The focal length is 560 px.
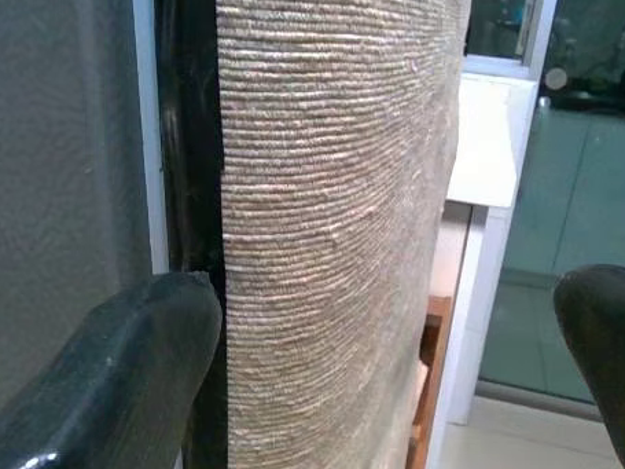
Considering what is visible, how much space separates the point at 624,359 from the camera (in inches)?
3.06

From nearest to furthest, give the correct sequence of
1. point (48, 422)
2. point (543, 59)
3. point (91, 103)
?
point (48, 422) < point (91, 103) < point (543, 59)

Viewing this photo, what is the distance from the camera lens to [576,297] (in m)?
0.094

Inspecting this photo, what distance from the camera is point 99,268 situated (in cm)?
11.7

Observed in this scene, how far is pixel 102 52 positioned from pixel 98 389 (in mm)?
63

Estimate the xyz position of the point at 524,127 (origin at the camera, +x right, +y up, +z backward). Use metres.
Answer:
(0.378, 0.190, -0.975)

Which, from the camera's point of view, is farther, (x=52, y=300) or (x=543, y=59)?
(x=543, y=59)

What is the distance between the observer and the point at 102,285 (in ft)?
0.388

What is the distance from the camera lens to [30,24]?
0.098 m

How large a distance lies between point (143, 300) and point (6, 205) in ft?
0.172

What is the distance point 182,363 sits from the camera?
3.28 inches

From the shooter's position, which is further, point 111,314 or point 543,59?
point 543,59

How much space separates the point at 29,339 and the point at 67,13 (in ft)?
0.237

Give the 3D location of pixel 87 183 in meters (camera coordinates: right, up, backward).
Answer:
(-0.043, 0.010, -0.110)

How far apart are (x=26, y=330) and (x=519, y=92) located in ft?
3.247

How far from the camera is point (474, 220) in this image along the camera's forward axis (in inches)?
24.01

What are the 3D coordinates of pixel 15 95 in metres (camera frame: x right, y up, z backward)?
(-0.053, 0.025, -0.104)

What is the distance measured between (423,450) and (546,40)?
720 millimetres

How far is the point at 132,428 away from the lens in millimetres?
67

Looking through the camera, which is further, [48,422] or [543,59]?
[543,59]

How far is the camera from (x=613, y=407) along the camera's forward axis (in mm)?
81

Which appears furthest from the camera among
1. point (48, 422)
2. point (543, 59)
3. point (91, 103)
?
point (543, 59)
